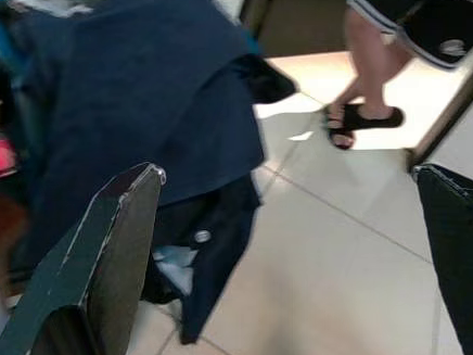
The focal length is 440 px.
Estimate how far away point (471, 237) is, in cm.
8.5
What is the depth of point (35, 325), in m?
0.064
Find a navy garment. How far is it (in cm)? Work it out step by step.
Pixel: (153, 90)
Opposite edges: (55, 102), (262, 146)
Span in the image = sqrt((262 - 55)^2 + (146 - 102)^2) = 212 px
Physical span ≈ 18.1 cm
Distance = focal length * physical span / span in the image = 440 * 18.1 / 212 = 37.6 cm
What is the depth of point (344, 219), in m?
1.201
